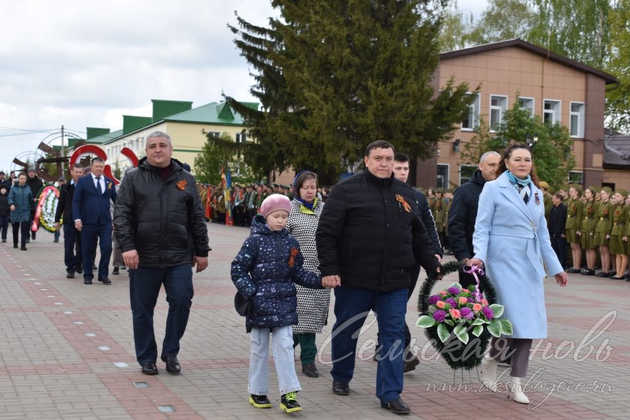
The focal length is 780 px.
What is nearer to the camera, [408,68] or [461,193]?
[461,193]

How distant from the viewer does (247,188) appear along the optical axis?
119 feet

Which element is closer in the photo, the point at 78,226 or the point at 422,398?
the point at 422,398

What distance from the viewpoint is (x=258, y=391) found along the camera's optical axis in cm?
570

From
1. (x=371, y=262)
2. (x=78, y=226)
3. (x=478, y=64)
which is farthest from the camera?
(x=478, y=64)

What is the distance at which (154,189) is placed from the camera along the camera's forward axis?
22.0 feet

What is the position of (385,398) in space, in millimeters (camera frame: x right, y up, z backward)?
(517, -1379, -5719)

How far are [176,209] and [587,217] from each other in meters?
13.9

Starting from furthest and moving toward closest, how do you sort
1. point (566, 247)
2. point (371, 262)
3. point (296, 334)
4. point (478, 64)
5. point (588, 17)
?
point (588, 17) → point (478, 64) → point (566, 247) → point (296, 334) → point (371, 262)

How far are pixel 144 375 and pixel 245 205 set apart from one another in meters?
28.9

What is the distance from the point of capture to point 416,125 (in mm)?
27047

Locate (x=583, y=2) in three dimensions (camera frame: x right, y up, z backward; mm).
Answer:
(16782, 13002, -48812)

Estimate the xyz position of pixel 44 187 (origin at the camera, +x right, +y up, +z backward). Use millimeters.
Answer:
(-7589, 635, -21859)

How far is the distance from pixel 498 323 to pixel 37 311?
630 centimetres

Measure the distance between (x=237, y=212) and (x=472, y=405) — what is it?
104 ft

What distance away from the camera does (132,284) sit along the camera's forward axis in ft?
22.3

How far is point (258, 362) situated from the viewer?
224 inches

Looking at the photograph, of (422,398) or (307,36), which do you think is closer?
(422,398)

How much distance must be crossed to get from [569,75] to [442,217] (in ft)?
56.6

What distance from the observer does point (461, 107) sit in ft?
90.7

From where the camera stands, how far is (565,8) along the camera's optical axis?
4984 centimetres

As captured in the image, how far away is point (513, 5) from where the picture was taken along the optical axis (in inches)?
2074

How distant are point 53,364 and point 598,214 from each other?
46.8 feet
